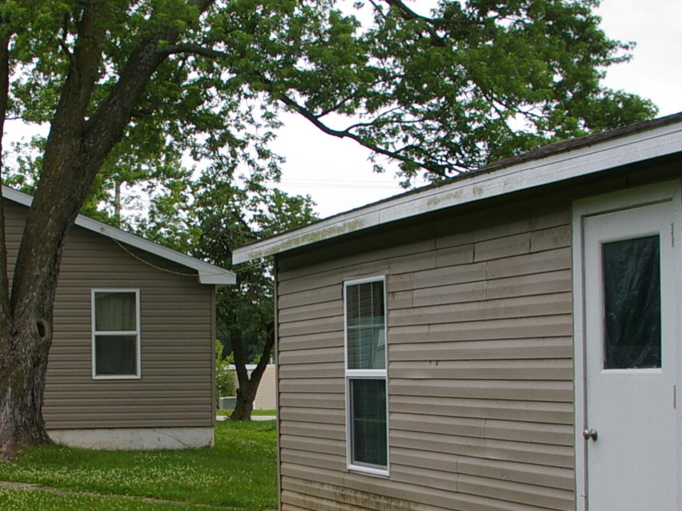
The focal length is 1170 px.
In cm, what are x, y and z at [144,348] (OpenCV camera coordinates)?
(-361, 170, 2115)

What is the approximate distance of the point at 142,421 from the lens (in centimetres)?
2101

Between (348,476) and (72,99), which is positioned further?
(72,99)

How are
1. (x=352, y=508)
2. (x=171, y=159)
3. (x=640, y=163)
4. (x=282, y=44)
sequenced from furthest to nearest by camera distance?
(x=171, y=159)
(x=282, y=44)
(x=352, y=508)
(x=640, y=163)

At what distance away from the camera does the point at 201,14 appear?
57.2ft

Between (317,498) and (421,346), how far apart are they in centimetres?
229

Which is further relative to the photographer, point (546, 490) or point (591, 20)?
point (591, 20)

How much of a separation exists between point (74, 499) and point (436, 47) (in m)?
8.94

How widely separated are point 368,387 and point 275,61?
27.1 feet

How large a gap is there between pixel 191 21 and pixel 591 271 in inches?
407

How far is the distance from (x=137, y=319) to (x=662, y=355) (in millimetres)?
15672

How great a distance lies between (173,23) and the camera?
1621 cm

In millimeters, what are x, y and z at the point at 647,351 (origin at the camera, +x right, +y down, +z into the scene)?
(1663, 538, 6548)

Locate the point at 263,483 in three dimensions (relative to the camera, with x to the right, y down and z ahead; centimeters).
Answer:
(-101, 299, 1509)

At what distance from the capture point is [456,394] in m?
8.40

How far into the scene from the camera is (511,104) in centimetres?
1709

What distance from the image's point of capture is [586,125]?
55.7 ft

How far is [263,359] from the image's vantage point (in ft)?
115

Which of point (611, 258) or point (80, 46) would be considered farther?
point (80, 46)

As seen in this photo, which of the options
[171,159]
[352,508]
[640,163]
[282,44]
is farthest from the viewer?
[171,159]

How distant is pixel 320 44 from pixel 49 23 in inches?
148

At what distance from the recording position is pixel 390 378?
9298 mm

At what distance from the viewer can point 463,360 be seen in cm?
835
